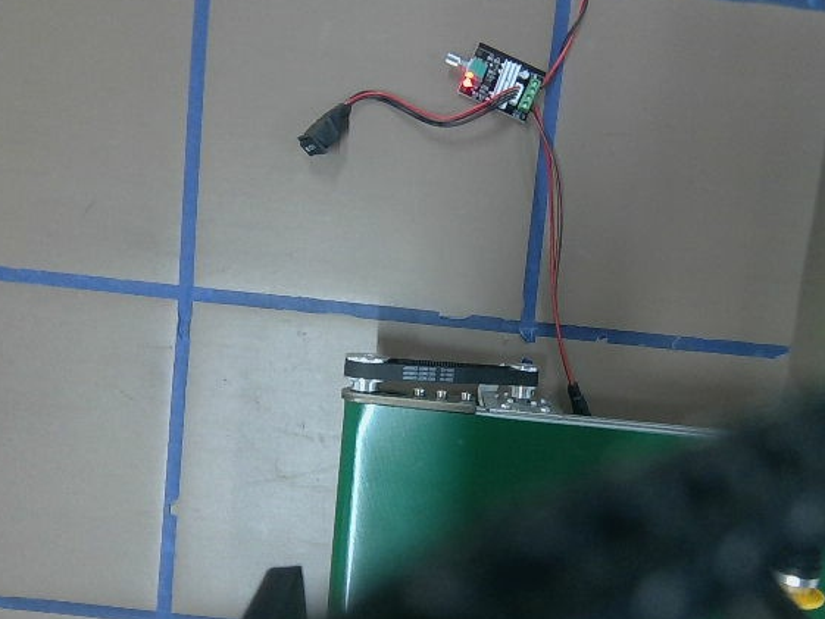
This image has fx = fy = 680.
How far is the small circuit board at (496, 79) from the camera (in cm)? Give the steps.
True size: about 5.4 cm
Opposite edges: (461, 63), (534, 98)
Size in the image = sqrt((534 - 461)^2 + (98 - 63)^2) = 81 px
Distance from the camera = focal length * true size / size in the image = 680 * 5.4 / 81 = 45.3 cm
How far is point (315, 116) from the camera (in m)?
0.460
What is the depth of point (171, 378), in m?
0.477
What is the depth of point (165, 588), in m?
0.492
